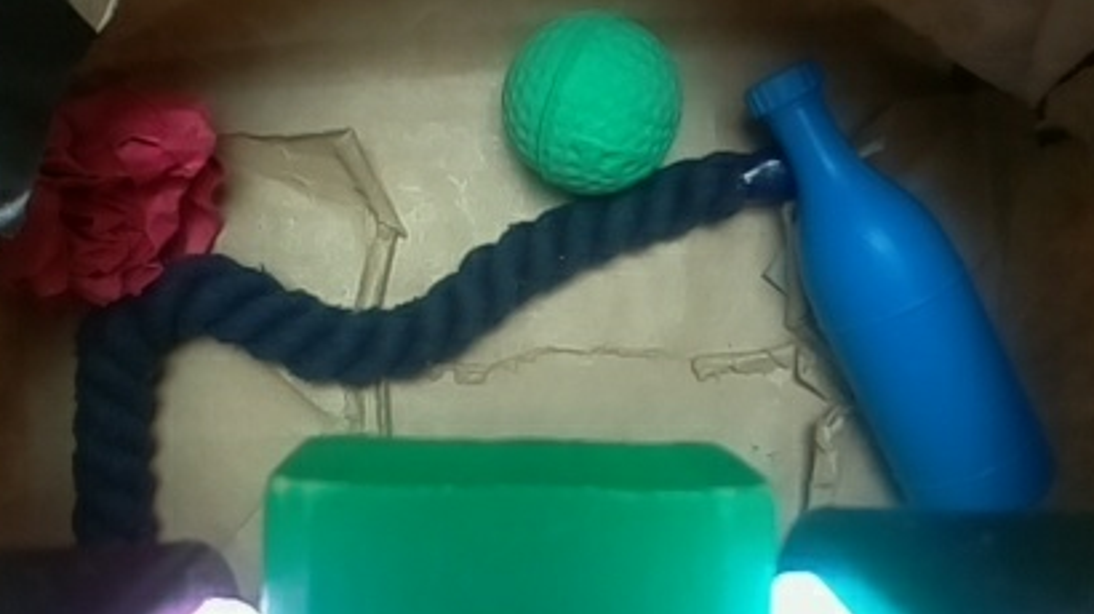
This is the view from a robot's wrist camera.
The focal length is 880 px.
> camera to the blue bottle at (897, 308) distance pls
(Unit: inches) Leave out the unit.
7.4
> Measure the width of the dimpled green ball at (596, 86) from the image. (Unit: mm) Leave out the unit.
38
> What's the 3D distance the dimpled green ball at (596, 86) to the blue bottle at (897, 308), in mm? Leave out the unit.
81
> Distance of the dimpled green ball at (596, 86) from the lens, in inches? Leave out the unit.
7.4
